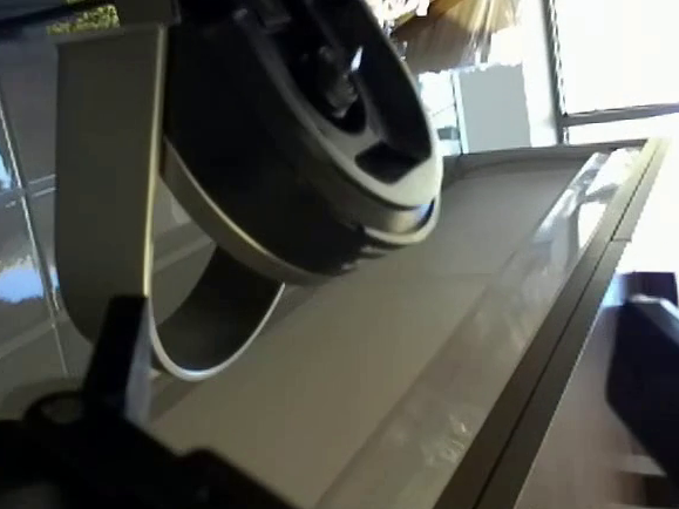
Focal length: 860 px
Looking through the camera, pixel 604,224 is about 103 cm away.
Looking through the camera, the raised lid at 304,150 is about 23 cm away.
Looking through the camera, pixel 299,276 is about 25 cm away.
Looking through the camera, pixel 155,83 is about 21 cm away.
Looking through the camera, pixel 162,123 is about 22 cm away.
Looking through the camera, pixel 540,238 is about 102 cm away.
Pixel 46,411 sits 11 cm from the camera.
